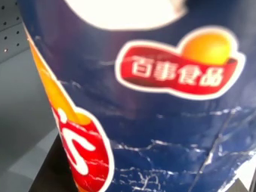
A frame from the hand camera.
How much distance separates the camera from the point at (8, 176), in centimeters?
The camera is 27 centimeters from the point at (8, 176).
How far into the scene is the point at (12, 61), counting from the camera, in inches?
Somewhere near 16 inches.
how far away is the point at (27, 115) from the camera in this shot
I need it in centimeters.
About 34 centimeters.
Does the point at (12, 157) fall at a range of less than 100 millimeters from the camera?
No.
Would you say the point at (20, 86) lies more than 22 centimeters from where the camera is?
Yes.
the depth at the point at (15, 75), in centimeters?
Close to 39 centimeters.
